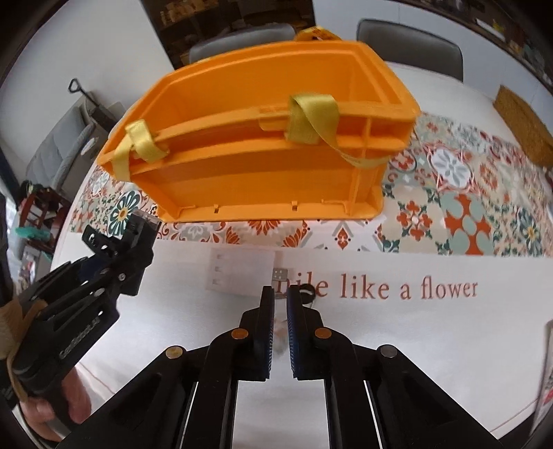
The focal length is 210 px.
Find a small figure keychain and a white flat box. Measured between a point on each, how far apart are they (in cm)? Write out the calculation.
Small figure keychain: at (281, 337), depth ~ 19.7 cm
White flat box: at (242, 271), depth ~ 21.5 cm
Gap across the image ~ 7.6 cm
Depth gap = 21.5 - 19.7 = 1.8 cm
Total distance = sqrt(gap across the image**2 + depth gap**2) = sqrt(7.6**2 + 1.8**2) = 7.8 cm
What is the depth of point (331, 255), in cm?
22.2
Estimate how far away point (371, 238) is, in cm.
22.1
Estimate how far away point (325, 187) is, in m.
0.203
